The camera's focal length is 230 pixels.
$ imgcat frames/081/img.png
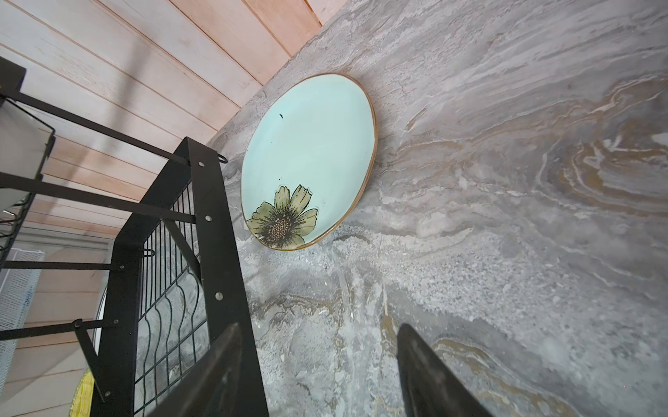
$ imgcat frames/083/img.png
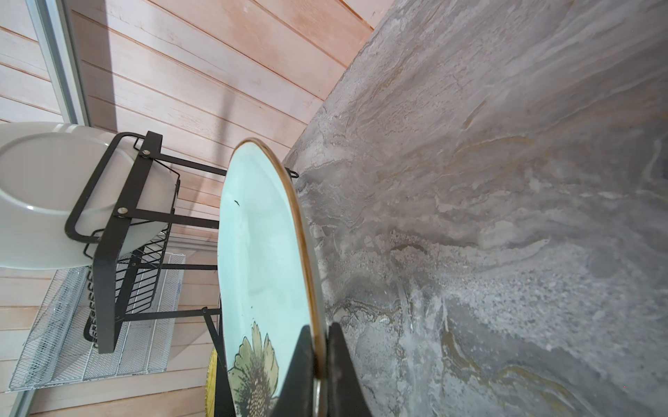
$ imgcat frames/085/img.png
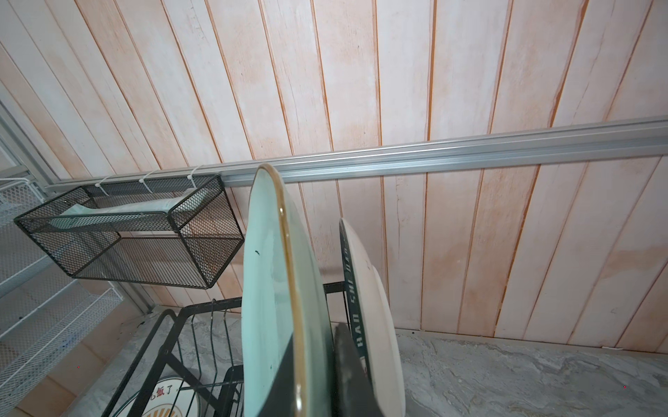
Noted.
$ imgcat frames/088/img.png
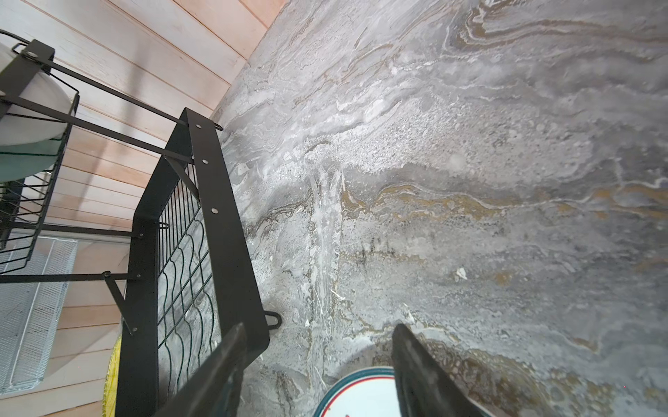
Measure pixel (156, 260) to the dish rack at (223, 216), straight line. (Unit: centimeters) 31.6
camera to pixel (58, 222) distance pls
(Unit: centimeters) 73.4
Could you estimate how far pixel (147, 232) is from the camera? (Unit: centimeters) 51.9
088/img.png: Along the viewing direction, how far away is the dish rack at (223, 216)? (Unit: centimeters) 28.6
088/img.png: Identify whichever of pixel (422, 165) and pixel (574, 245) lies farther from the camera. pixel (422, 165)
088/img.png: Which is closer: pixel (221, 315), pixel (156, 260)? pixel (221, 315)
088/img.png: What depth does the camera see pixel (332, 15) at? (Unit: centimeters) 30.0
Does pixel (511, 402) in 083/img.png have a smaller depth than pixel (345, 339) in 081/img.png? yes
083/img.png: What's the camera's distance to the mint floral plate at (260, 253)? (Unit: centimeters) 17.4
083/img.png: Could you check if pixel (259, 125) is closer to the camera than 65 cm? yes
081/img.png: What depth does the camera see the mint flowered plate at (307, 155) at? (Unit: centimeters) 28.9
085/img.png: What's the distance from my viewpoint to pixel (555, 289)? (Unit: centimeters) 39.9
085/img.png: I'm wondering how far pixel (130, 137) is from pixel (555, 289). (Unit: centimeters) 80.5
